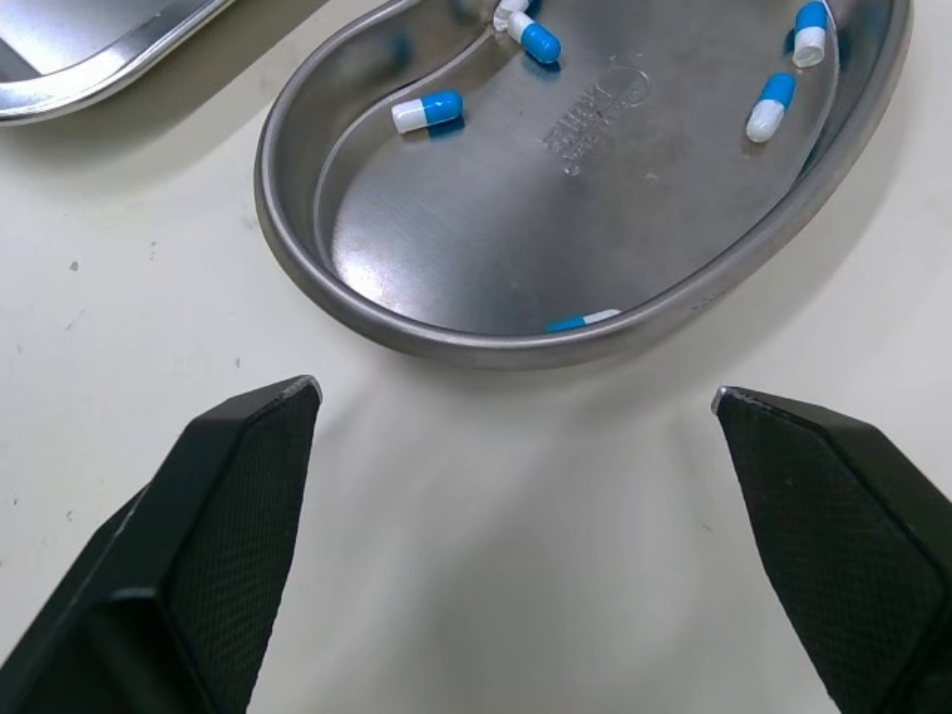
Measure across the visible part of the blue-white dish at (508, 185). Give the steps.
Actual size ≈ 12.0 cm
Endpoints: (255, 185), (836, 185)
Size in the image = 836 - 255 = 581 px
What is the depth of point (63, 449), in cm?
14.3
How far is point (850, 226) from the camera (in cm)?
13.6
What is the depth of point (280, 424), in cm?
8.3
